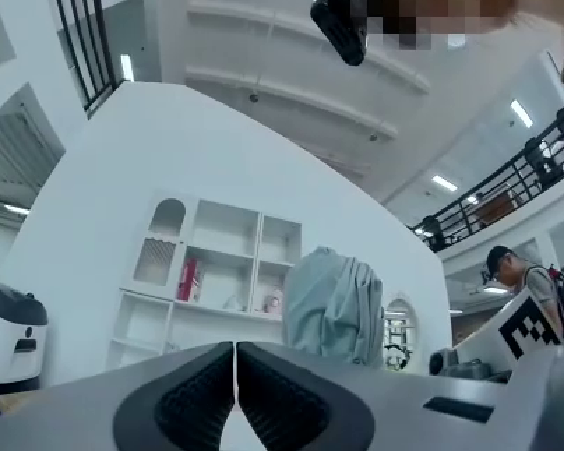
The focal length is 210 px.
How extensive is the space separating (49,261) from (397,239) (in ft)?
9.13

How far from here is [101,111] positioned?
1334 millimetres

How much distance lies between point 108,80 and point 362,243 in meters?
3.02

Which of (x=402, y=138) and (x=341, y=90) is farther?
(x=402, y=138)

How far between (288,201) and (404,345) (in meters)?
1.45

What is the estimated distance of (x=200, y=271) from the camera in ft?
3.28

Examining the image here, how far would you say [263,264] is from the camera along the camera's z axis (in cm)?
103.9

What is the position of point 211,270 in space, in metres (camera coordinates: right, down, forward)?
(-0.362, 0.234, 1.037)

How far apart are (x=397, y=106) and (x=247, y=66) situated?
2.92m

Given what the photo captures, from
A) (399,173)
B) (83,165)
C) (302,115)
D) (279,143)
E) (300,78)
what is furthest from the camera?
(399,173)

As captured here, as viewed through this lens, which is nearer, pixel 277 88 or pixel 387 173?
pixel 277 88

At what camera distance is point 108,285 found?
0.72 metres

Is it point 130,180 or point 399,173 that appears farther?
point 399,173

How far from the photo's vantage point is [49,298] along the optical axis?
0.54 meters

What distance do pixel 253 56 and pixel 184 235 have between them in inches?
148.58

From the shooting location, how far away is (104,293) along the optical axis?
2.282 ft

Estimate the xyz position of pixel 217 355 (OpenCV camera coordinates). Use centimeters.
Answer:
(-2.7, 5.8, 8.1)

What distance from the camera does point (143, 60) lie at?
2497mm

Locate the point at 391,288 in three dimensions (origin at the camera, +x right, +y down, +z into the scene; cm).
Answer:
(93.8, 50.8, 171.3)

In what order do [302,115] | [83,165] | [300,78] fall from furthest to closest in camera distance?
[302,115], [300,78], [83,165]

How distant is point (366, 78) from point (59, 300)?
16.134 ft

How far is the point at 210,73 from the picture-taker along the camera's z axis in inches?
131.38

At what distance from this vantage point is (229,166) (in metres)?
1.59
